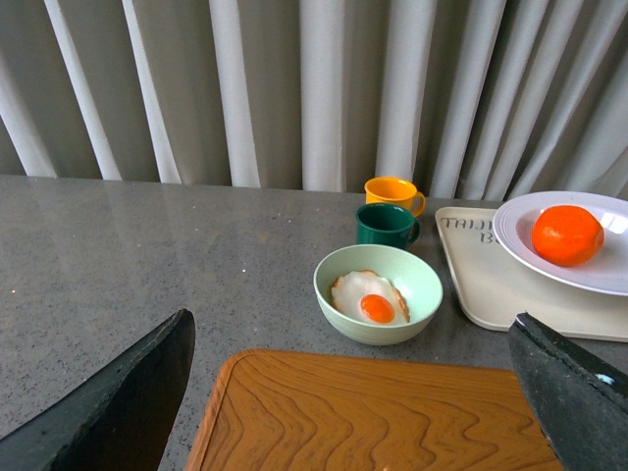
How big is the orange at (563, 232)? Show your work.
Real size ≈ 7.6 cm
Edges: (543, 212), (589, 258)
Apparent size = √((589 - 543)² + (258 - 212)²) = 65 px
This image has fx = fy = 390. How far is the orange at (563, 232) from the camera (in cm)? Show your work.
Distance from the camera = focal length × real size / apparent size = 390 × 7.6 / 65 = 45.6 cm
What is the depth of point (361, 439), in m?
0.299
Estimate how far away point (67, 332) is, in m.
0.405
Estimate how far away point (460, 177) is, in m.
0.684
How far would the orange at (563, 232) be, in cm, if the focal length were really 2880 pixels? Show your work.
Distance from the camera = focal length × real size / apparent size = 2880 × 7.6 / 65 = 336.7 cm
